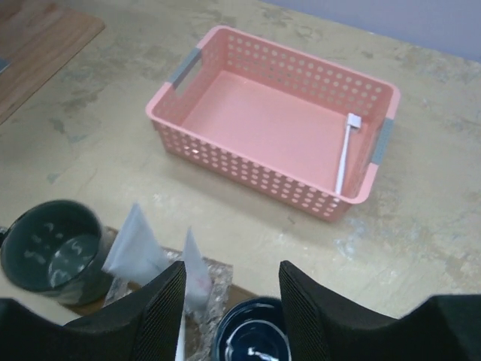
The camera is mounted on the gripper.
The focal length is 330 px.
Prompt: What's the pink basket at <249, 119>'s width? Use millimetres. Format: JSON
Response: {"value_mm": 295}

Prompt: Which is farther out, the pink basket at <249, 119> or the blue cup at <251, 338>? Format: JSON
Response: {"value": "pink basket"}

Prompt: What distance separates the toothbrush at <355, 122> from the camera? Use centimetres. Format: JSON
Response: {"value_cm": 51.0}

